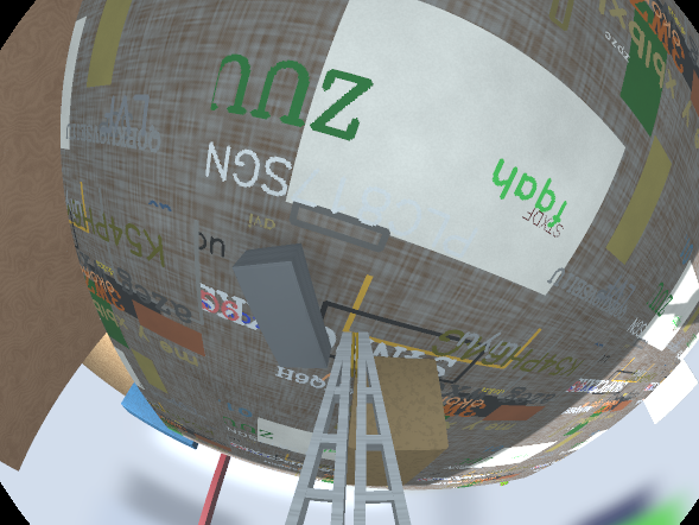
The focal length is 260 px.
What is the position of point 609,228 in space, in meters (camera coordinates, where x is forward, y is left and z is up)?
(0.077, -0.122, 0.017)

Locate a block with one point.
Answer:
(285, 304)

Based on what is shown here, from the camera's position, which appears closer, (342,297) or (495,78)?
(495,78)

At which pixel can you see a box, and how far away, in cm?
[405, 417], 9.6 cm

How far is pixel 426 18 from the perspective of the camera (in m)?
0.05

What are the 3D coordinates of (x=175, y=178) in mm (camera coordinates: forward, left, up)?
(87, 73, 35)

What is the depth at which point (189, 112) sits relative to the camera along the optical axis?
73 mm

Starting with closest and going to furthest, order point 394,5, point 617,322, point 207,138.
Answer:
point 394,5
point 207,138
point 617,322

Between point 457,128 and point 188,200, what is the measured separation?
10.6 cm

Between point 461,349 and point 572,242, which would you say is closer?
point 572,242

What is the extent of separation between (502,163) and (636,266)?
120 mm

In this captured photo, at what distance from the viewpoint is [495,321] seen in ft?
0.36

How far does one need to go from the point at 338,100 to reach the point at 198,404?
0.27 meters

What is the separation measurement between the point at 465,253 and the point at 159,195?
0.13 m

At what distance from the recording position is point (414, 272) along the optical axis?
0.10 metres

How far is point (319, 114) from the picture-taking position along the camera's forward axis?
73mm

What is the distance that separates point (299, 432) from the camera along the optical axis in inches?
7.75

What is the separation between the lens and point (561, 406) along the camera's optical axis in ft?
0.52

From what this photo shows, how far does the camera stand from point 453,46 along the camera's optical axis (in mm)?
56
